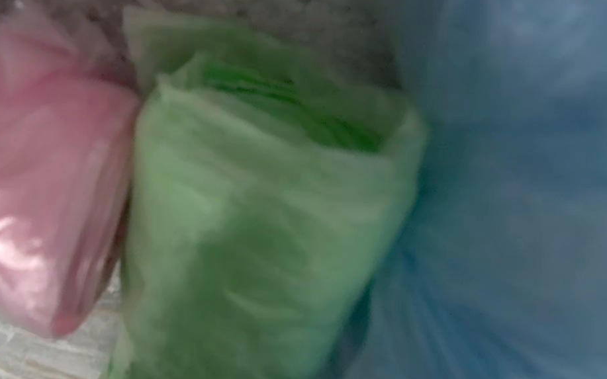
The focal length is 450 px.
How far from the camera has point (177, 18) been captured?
66mm

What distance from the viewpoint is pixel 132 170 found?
0.200ft

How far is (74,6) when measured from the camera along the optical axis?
0.214 ft

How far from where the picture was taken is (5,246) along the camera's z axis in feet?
0.172

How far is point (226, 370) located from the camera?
6.8 centimetres

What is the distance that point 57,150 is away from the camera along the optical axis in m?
0.054

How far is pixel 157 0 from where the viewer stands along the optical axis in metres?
0.067

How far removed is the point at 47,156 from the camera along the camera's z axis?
5.3 cm

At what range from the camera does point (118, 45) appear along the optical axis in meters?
0.069
